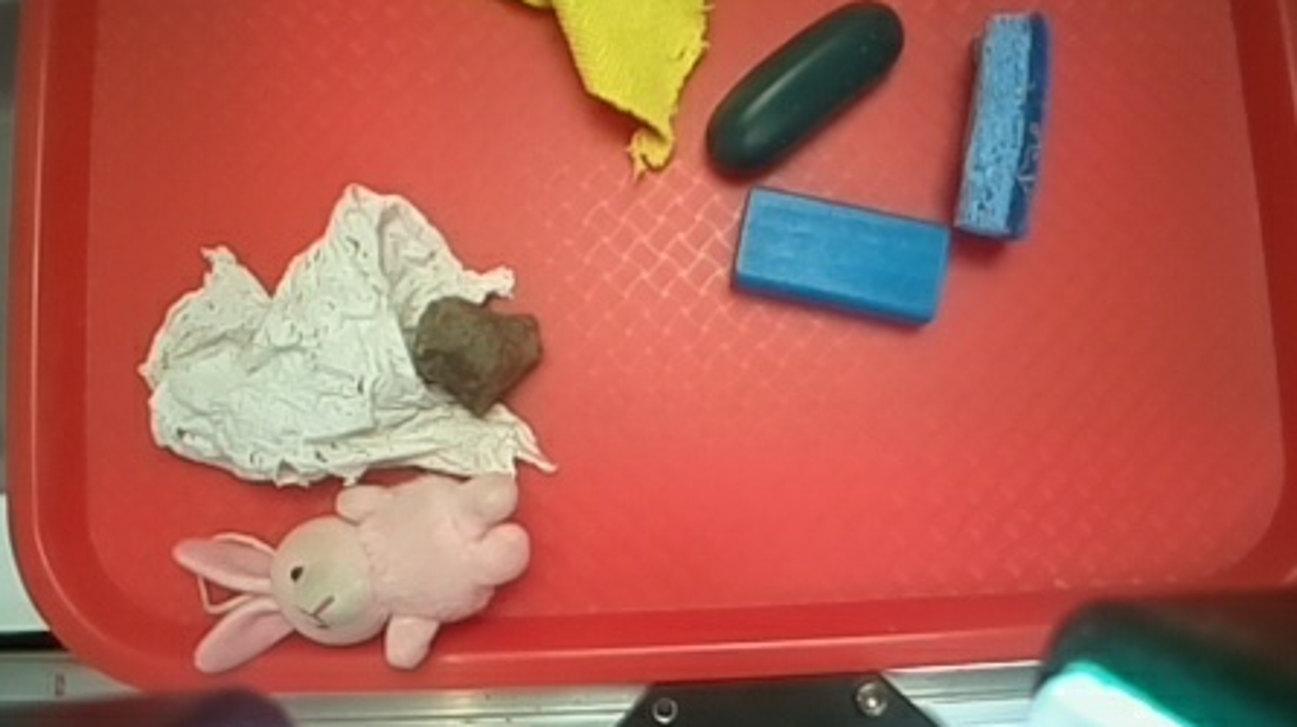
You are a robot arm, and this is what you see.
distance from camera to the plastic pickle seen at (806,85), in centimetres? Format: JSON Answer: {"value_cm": 28.5}
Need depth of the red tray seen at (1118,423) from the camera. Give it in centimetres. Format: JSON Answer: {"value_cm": 29.5}
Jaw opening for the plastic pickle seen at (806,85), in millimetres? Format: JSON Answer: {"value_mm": 27}
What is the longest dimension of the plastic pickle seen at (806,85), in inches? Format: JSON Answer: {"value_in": 2.8}
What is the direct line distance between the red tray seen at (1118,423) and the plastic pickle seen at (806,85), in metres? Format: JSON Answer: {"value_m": 0.141}
